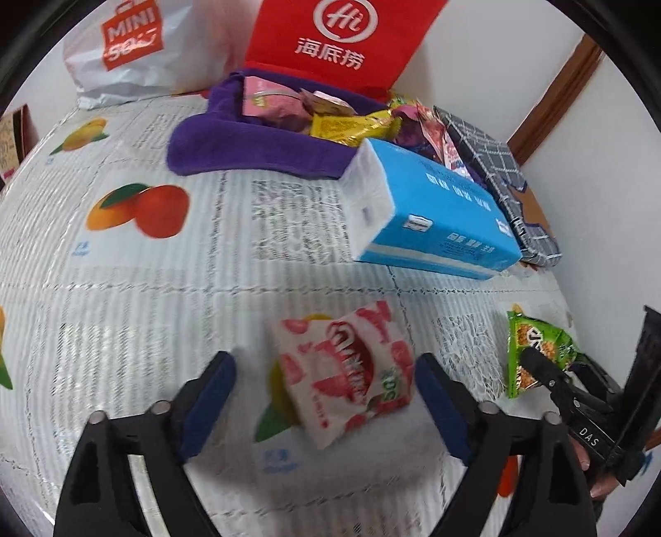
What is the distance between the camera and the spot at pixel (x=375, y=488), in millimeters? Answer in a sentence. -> From the viewpoint of this photo, the spot at pixel (x=375, y=488) is 102 mm away.
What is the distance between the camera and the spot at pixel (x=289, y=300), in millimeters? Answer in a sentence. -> From the viewpoint of this photo, the spot at pixel (x=289, y=300) is 145 mm away.
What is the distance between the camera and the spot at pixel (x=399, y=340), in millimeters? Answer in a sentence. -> From the viewpoint of this photo, the spot at pixel (x=399, y=340) is 134 mm away.
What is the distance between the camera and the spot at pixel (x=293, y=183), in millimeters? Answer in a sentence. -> From the viewpoint of this photo, the spot at pixel (x=293, y=183) is 195 mm away.
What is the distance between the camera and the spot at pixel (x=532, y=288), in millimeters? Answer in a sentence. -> From the viewpoint of this photo, the spot at pixel (x=532, y=288) is 279 mm away.
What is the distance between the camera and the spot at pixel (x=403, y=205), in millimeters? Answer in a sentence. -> From the viewpoint of this photo, the spot at pixel (x=403, y=205) is 136 mm away.
